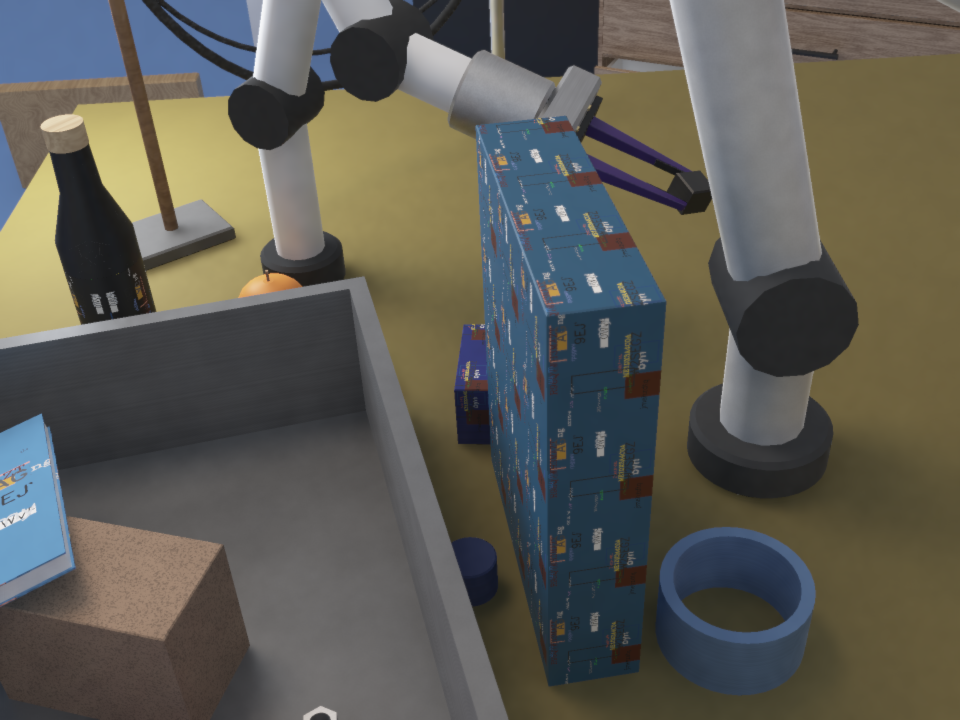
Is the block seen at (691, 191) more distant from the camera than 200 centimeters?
no

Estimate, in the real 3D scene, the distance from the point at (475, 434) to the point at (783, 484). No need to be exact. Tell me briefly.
Roughly 23 centimeters in a straight line.

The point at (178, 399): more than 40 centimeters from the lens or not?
yes

